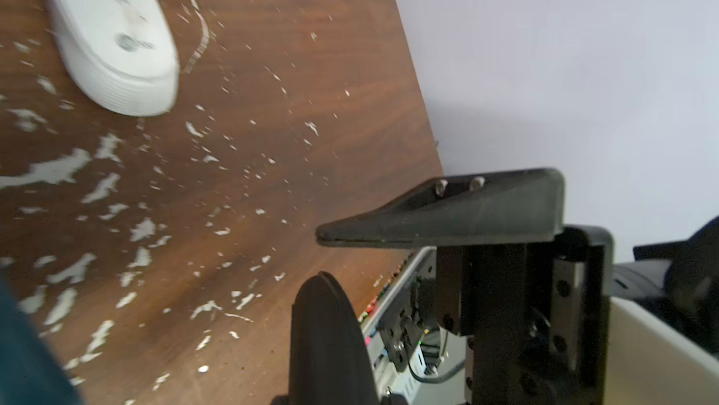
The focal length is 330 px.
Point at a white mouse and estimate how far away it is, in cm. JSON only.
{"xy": [108, 22], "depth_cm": 18.2}
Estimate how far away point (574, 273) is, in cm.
11.3
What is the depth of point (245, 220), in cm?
26.6
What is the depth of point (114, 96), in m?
0.189
